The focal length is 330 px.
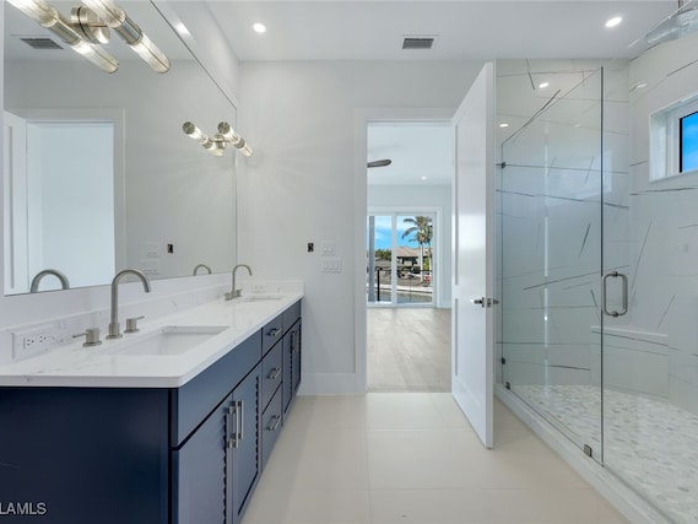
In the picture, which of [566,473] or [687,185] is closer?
[566,473]

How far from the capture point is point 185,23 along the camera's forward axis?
203 cm

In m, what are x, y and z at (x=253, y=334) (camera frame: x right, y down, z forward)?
(-0.44, 0.34, 1.52)

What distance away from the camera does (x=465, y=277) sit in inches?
93.5

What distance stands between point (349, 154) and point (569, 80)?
2005mm

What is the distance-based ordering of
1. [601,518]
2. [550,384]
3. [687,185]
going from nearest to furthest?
1. [601,518]
2. [687,185]
3. [550,384]

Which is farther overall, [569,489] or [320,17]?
[320,17]

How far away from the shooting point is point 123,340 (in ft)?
4.11

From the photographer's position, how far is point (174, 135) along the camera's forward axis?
6.30ft

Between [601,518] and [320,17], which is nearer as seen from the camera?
[601,518]

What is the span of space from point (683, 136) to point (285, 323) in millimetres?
3241

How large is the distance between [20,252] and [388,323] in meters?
5.16

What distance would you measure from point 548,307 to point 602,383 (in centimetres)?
75

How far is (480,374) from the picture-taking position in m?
2.06

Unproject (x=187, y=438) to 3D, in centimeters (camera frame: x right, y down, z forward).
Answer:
(-46, 50, 94)

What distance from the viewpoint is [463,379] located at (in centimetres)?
243

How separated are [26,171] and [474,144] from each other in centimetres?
224

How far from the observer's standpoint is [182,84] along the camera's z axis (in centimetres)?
198

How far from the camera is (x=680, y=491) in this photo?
1.54 meters

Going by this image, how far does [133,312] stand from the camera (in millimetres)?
1532

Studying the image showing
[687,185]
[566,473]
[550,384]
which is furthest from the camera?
[550,384]

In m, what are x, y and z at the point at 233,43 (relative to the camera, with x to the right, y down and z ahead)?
(-0.91, -1.73, 2.60)

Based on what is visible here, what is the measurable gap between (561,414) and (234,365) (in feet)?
7.39
